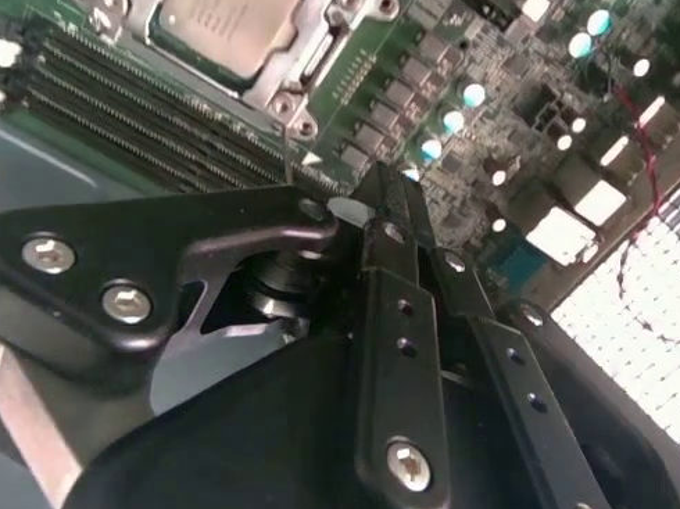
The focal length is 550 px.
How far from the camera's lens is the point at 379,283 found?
9.5cm

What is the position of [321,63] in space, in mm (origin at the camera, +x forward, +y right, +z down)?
(205, -7, -73)

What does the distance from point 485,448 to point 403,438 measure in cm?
2.0

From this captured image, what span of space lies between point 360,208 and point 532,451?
0.248 feet

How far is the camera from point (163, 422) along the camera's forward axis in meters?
0.065

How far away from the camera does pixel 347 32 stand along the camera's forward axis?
19.8cm

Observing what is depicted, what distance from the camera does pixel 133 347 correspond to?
0.220 ft

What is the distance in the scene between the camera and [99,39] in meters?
0.206

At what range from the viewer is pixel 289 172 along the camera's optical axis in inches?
9.04

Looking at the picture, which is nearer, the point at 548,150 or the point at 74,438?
the point at 74,438

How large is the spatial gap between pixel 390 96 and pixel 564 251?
0.092 metres

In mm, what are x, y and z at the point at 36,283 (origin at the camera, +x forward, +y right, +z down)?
(67, -36, 3)

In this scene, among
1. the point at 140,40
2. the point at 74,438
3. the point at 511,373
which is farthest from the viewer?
the point at 140,40

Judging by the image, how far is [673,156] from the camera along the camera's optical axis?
20.1 cm

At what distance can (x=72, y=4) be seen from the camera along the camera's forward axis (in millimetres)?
200

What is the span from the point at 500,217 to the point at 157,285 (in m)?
0.182

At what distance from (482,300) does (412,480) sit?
0.187ft

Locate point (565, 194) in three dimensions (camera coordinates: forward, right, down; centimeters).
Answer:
(21.6, 9.0, -2.4)

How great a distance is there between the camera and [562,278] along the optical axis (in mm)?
224

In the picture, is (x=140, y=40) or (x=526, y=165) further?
(x=526, y=165)

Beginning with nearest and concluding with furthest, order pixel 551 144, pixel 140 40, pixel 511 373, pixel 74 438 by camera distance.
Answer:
1. pixel 74 438
2. pixel 511 373
3. pixel 140 40
4. pixel 551 144

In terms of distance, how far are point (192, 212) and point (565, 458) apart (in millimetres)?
68

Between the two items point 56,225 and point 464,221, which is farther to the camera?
point 464,221
